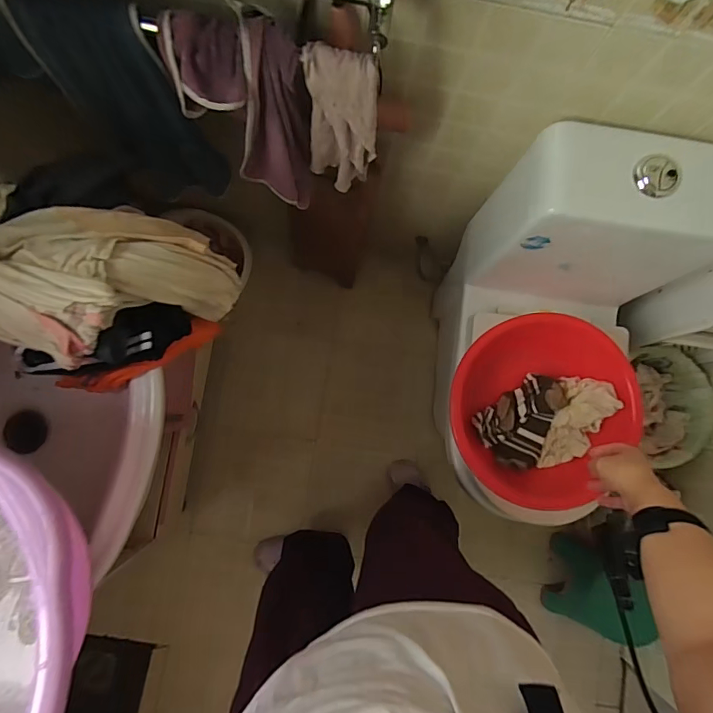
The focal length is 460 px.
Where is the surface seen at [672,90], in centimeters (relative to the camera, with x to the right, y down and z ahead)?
(43.5, -36.7, 63.0)

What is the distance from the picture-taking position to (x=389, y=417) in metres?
1.244

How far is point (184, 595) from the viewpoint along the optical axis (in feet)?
3.882

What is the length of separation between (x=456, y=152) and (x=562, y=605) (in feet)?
3.640

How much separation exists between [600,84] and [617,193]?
0.535 feet

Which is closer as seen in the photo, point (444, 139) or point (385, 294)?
point (444, 139)

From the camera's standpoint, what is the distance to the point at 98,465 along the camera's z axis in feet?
2.633

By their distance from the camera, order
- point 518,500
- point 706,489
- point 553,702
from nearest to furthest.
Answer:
1. point 553,702
2. point 518,500
3. point 706,489

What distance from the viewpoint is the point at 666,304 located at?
3.139ft

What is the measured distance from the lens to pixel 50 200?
1.779 feet

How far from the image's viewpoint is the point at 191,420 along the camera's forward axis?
1089 millimetres

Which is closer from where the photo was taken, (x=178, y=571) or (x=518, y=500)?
(x=518, y=500)

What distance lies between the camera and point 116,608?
114.9cm

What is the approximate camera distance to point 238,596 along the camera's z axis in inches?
47.68

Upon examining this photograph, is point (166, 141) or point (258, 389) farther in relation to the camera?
point (258, 389)

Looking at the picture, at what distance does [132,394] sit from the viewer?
558 millimetres

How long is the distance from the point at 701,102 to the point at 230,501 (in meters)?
1.254

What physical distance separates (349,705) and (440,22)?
0.730m

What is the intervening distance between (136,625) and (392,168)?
1.256 meters

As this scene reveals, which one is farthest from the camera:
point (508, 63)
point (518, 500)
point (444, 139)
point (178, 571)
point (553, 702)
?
point (178, 571)

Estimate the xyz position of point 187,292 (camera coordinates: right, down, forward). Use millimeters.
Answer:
(-204, -77, 551)

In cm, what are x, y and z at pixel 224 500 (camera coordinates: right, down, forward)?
(-35.4, 38.5, 122.3)

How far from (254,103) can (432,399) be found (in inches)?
35.51
